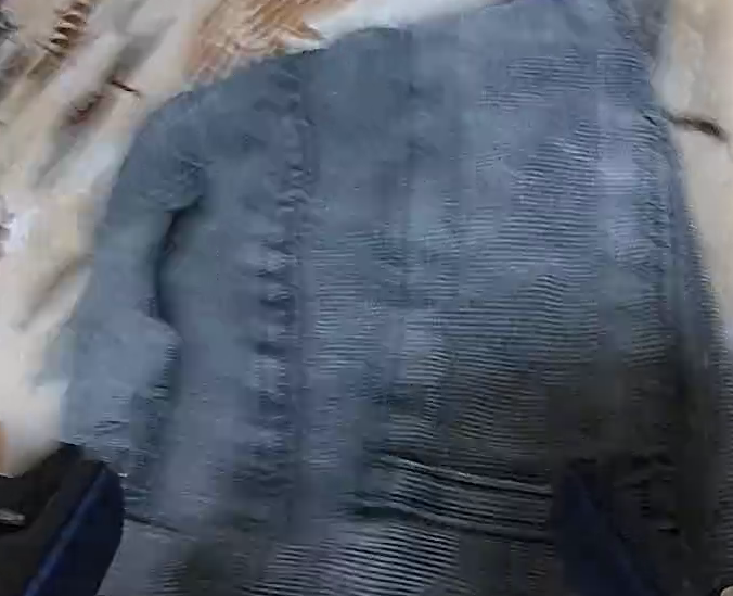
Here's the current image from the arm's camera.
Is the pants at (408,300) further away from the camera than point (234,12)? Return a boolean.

False

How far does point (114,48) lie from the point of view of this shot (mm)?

I'd say 515 mm.

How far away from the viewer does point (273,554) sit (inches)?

5.9 in from the camera.

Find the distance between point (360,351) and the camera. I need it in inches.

I'd say 6.4 in.

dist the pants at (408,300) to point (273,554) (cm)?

~6.9 cm

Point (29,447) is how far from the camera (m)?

Estimated at 0.312 m.

